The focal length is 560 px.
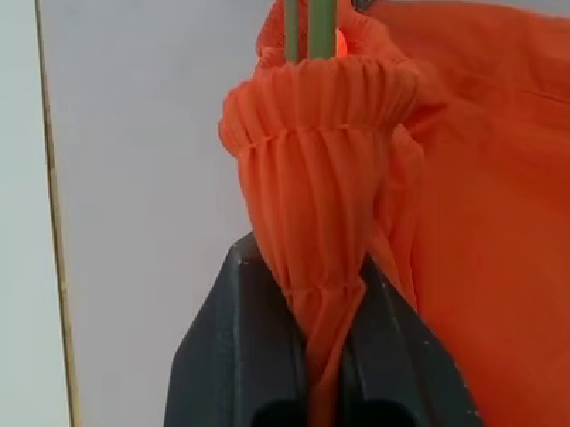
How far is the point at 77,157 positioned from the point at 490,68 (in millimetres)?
212

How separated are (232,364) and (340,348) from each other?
0.01m

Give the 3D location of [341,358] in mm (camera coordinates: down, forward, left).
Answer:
(17, 66, -6)

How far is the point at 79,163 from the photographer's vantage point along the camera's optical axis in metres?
0.30

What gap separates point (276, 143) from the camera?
0.07 metres

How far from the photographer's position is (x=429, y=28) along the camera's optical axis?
0.782ft

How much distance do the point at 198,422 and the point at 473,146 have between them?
0.19m

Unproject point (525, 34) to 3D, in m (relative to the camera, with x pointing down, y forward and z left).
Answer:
(-0.071, 0.227, -0.095)

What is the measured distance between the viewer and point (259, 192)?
6.8 cm

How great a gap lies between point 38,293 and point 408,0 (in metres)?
0.23

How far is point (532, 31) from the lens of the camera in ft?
0.75

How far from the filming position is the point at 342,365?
65 millimetres

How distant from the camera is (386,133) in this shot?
0.07m

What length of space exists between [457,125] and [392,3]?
0.220ft

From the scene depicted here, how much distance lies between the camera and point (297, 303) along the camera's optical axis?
0.07m

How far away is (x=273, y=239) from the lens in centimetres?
6.8

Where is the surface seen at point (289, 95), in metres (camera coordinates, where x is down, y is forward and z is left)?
(-0.014, 0.065, 0.000)

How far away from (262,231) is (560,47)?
0.20 metres
